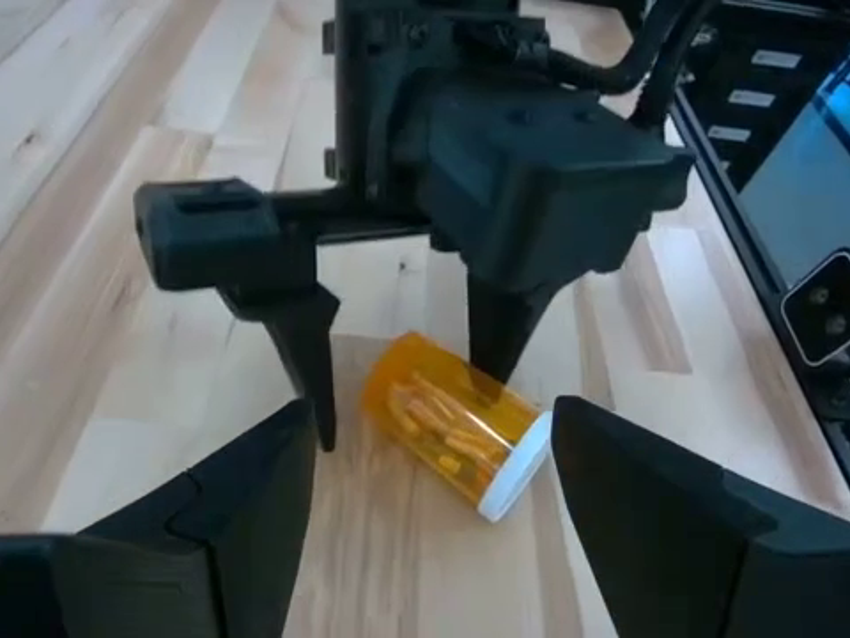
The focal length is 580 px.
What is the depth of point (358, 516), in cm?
21.5
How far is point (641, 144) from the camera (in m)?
0.140
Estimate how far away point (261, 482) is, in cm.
7.2
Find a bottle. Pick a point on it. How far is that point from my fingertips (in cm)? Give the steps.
Where the fingertips would meet: pixel (434, 425), depth ≈ 11.0 cm
Bottle: pixel (468, 426), depth ≈ 21.4 cm
Ahead = object depth − fingertip depth = 21.4 − 11.0 = 10.4 cm
Right of the fingertips ≈ 2.2 cm
Down from the fingertips ≈ 1.9 cm
Distance = √(ahead² + right² + down²) = √(10.4² + 2.2² + 1.9²) = 10.8 cm
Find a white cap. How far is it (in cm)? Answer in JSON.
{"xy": [530, 451], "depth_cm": 20.2}
